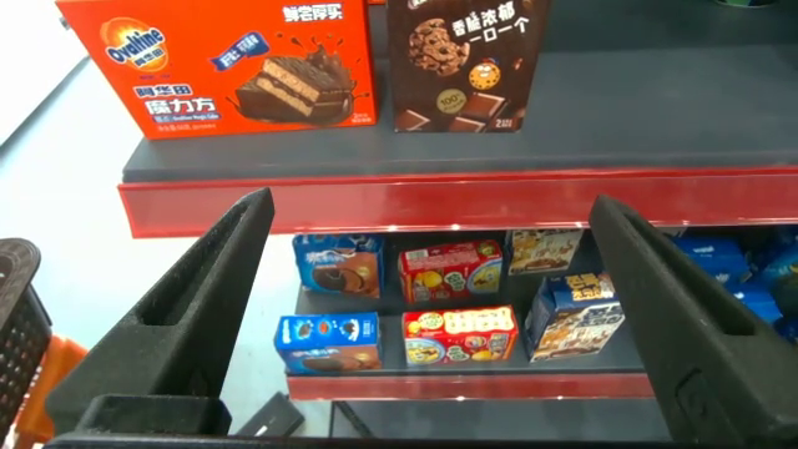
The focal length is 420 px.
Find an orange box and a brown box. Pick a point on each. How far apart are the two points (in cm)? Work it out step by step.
Orange box: at (240, 66), depth ≈ 25.6 cm
Brown box: at (464, 43), depth ≈ 23.1 cm
Difference across the image ≈ 13.5 cm
Depth difference = 25.6 - 23.1 = 2.5 cm
Total distance = sqrt(difference across the image^2 + depth difference^2) = sqrt(13.5^2 + 2.5^2) = 13.7 cm
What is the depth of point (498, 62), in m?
0.24
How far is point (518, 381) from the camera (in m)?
0.56
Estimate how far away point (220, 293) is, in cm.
9.3
